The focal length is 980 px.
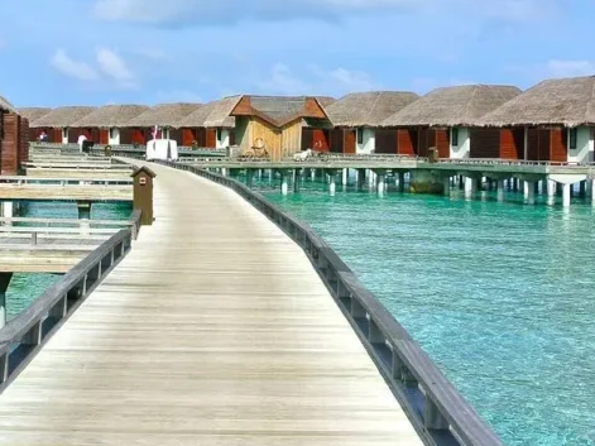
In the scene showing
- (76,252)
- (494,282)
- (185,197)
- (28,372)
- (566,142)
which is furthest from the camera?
(566,142)

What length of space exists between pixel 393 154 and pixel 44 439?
6806 centimetres

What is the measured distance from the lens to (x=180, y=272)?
15.2m

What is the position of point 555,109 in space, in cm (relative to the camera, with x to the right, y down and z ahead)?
(1524, -676, 5893)

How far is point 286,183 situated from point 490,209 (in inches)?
631

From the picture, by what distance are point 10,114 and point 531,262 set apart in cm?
2225

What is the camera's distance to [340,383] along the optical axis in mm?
8642

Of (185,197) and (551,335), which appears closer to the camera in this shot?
(551,335)

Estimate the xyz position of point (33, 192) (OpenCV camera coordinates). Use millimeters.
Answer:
(-8026, -918, 29534)

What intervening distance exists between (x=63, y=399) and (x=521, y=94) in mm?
61926

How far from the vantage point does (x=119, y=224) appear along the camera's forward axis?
18.8m

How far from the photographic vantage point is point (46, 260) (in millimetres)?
15874

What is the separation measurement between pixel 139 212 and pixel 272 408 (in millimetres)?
13149

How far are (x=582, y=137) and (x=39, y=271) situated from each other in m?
47.5

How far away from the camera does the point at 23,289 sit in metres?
23.5

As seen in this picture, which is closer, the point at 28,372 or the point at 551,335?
the point at 28,372

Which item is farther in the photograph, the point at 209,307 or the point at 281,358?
the point at 209,307

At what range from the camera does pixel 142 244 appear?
18.8m

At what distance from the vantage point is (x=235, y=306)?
1242cm

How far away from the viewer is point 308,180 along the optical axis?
78955 mm

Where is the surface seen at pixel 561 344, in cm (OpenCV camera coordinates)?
(489, 224, 1868)

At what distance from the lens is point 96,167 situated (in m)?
40.9

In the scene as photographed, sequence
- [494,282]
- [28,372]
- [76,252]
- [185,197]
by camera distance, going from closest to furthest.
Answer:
1. [28,372]
2. [76,252]
3. [494,282]
4. [185,197]
